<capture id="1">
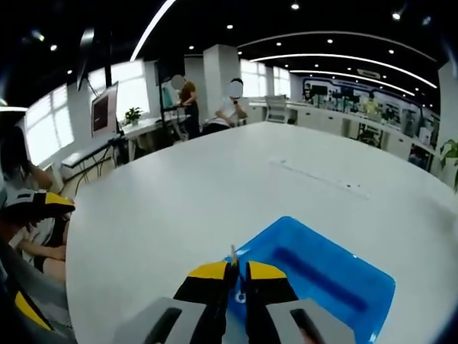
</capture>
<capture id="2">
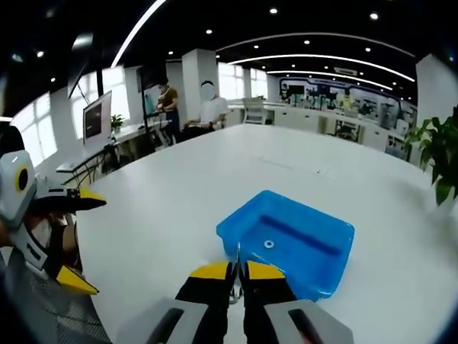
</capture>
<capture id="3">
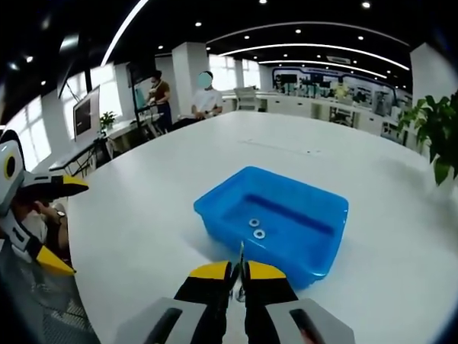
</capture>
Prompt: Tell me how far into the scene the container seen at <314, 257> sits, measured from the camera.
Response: Maybe 16.0 cm.

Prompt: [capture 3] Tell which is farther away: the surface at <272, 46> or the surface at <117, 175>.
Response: That would be the surface at <272, 46>.

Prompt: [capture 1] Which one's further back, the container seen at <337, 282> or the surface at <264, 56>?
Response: That's the surface at <264, 56>.

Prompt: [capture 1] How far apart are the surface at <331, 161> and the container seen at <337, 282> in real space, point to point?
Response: About 40.7 cm apart.

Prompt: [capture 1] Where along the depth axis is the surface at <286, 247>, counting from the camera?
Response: That's 18.2 cm.

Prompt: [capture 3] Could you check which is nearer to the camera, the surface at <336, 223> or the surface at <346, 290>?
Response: The surface at <346, 290> is the nearer one.

